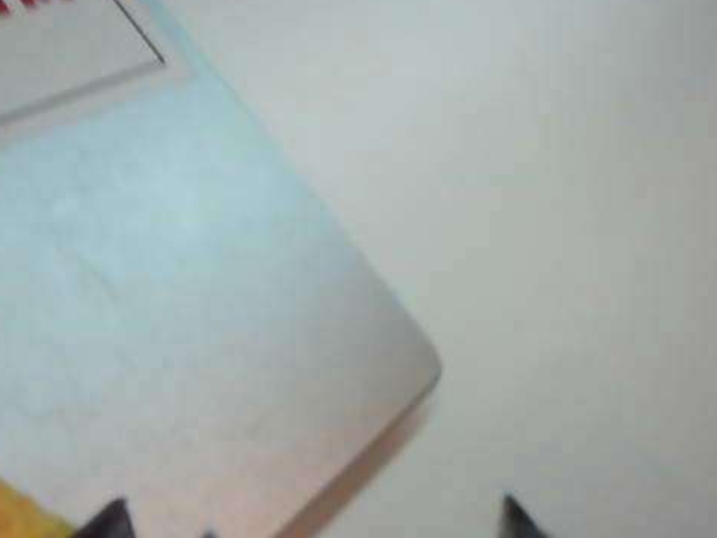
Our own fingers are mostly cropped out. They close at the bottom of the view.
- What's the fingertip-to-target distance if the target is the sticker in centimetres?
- Around 18.9 cm.
